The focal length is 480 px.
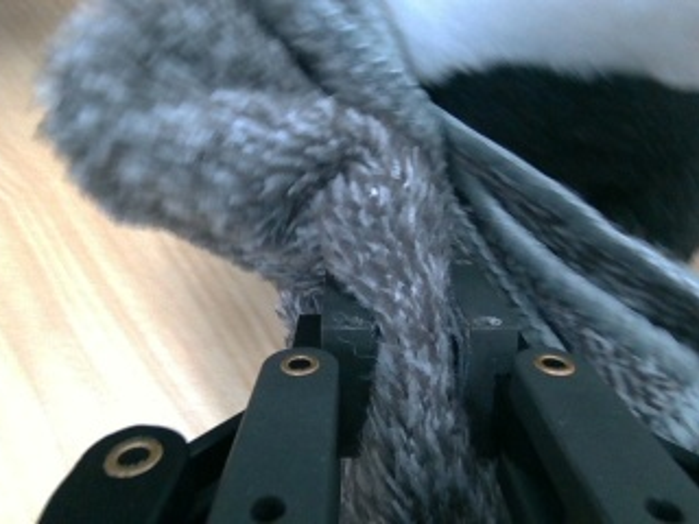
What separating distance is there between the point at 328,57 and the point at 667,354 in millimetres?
95

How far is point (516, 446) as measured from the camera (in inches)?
2.79

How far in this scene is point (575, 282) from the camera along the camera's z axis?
106 mm

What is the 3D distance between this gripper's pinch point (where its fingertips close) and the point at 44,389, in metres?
0.120

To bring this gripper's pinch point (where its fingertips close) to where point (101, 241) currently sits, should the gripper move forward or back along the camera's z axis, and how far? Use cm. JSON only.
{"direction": "forward", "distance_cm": 5.7}

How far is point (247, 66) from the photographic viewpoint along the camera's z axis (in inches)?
3.37

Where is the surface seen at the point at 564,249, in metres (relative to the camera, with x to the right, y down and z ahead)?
(0.049, -0.003, 0.106)

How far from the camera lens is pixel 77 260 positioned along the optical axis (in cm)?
16.8

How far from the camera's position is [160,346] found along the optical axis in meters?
0.152

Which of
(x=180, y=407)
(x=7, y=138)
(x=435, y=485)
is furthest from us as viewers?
(x=7, y=138)

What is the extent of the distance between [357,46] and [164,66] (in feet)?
0.112

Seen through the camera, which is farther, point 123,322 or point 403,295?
point 123,322

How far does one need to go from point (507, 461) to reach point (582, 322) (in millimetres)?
47

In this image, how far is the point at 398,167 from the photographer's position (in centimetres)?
8.6

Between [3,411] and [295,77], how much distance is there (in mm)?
144

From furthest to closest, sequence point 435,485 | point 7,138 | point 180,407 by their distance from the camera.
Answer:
1. point 7,138
2. point 180,407
3. point 435,485

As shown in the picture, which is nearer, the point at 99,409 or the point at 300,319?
the point at 300,319

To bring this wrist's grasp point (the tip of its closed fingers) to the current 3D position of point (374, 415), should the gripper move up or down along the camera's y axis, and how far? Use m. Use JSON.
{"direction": "down", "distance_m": 0.019}

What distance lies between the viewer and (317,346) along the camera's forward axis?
0.084 m

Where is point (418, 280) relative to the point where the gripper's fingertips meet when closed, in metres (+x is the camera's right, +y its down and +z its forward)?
(0.001, -0.003, -0.031)

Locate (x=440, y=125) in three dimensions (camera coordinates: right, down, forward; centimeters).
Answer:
(1.8, -2.6, 9.2)

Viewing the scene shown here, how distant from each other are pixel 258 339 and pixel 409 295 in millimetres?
80

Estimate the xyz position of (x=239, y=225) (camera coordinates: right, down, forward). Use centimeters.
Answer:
(-2.1, -0.7, 9.1)

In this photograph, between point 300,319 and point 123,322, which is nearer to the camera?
point 300,319

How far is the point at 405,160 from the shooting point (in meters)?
0.086

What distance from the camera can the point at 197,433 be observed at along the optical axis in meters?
0.141

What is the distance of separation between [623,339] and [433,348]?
0.175 feet
